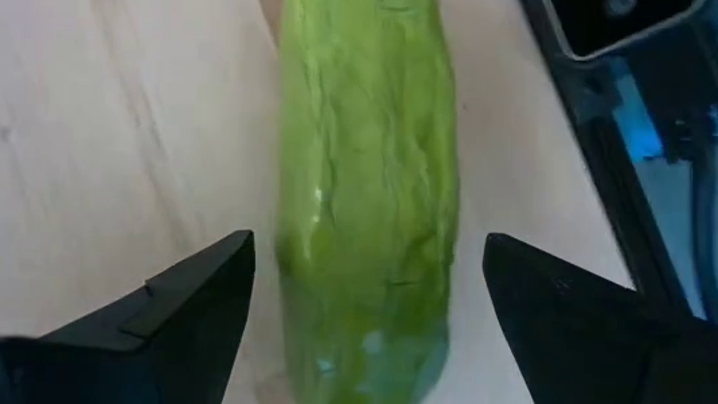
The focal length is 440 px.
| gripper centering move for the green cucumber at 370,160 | left: 0.1 in and up: 1.1 in |
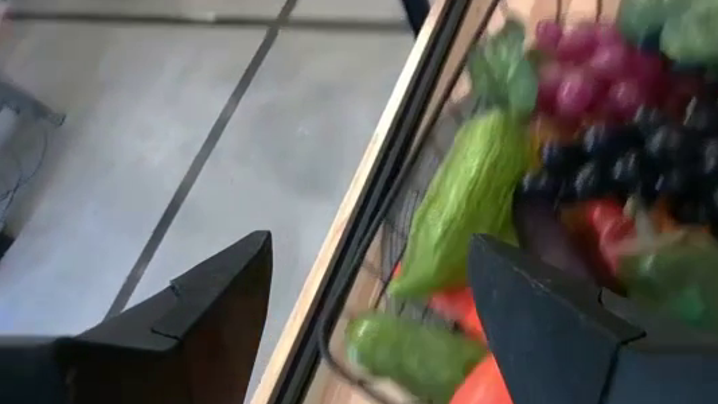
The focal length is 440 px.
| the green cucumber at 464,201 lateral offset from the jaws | right: 2.3 in |
